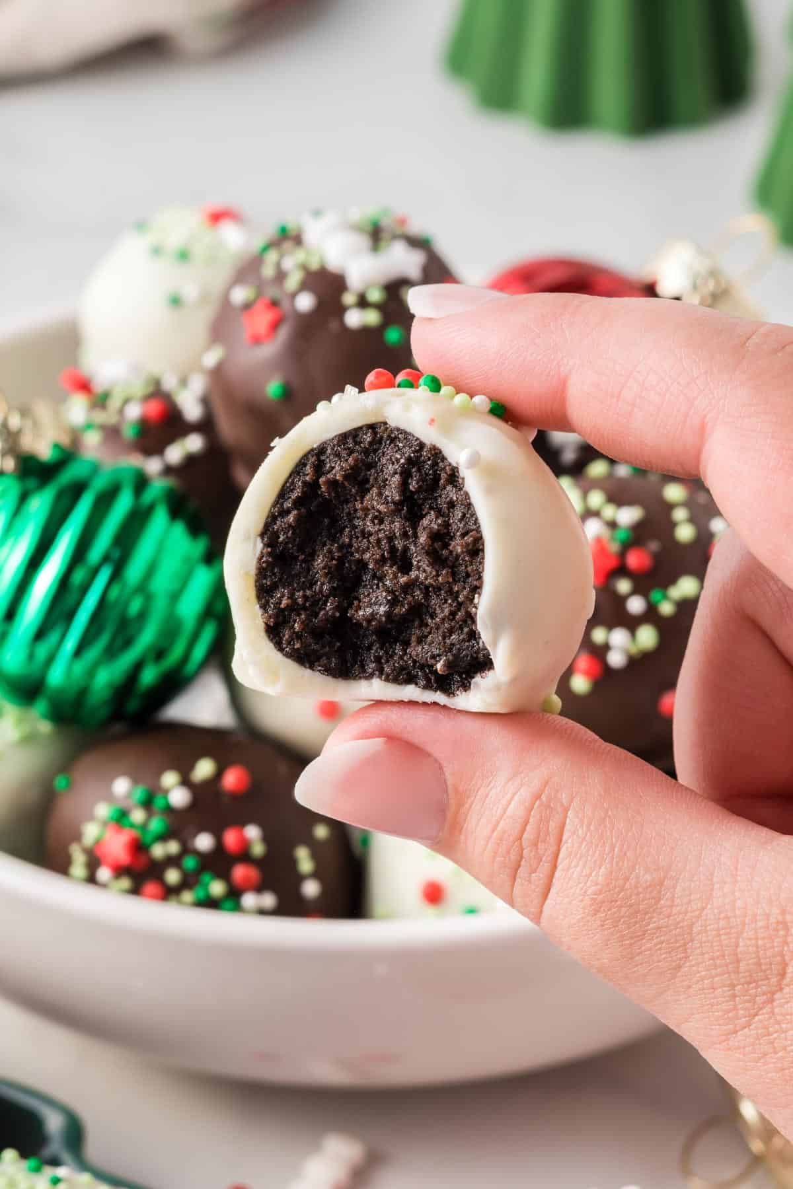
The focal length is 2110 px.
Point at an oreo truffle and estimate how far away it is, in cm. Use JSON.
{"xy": [407, 555], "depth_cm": 19.0}
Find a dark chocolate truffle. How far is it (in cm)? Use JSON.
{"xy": [199, 826], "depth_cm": 24.3}
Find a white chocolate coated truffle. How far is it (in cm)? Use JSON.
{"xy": [510, 534], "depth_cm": 18.7}
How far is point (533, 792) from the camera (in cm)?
18.5
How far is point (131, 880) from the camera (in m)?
0.24
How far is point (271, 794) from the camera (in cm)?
24.9
